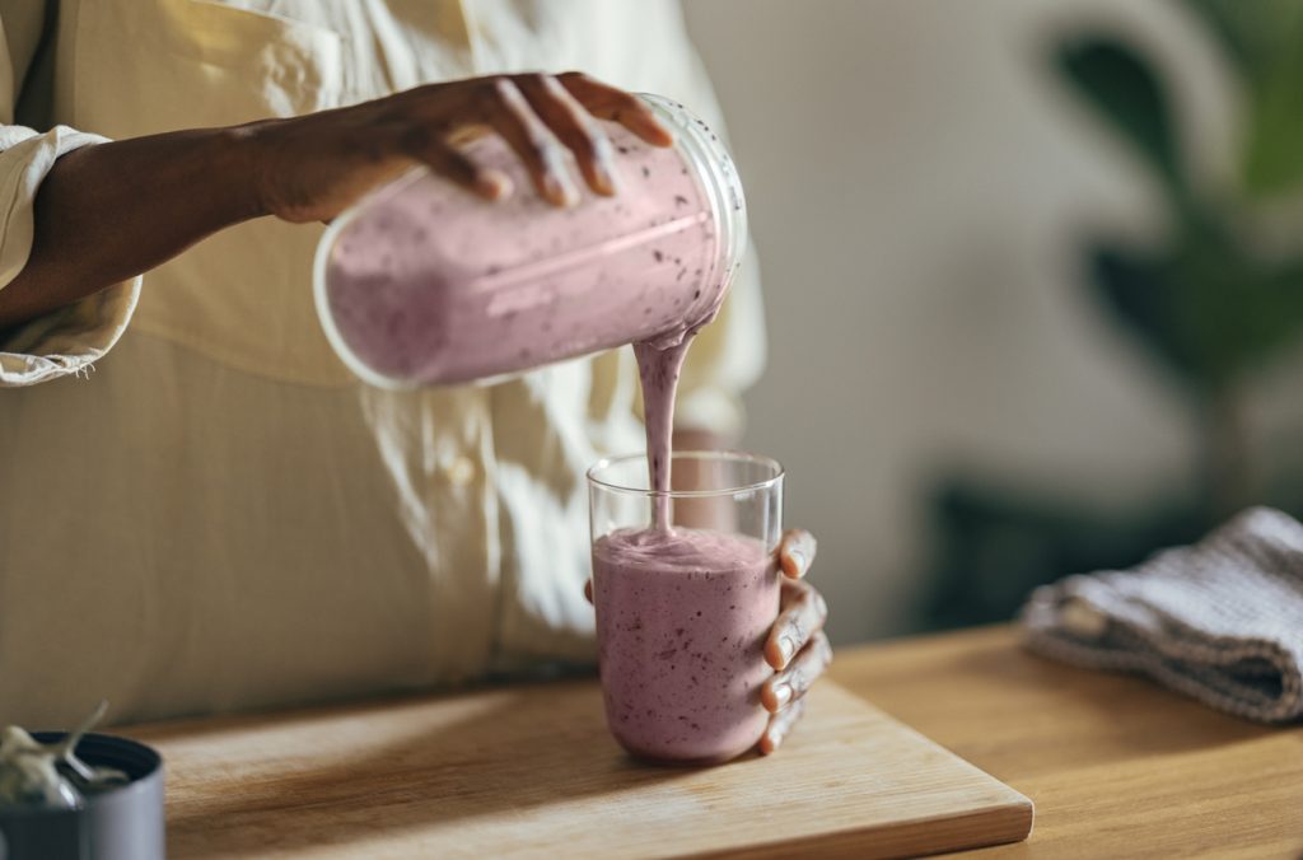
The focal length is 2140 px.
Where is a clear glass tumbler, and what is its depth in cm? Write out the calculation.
Location: (687, 602)
Edge pixels: (682, 761), (690, 450)
Size in pixels = √((690 - 682)² + (761 - 450)²) = 311 px
Actual size ≈ 12.3 cm
Depth = focal length × actual size / size in pixels = 2140 × 12.3 / 311 = 84.6 cm
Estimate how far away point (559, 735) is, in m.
0.900
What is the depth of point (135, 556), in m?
0.909
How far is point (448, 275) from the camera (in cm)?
68.8
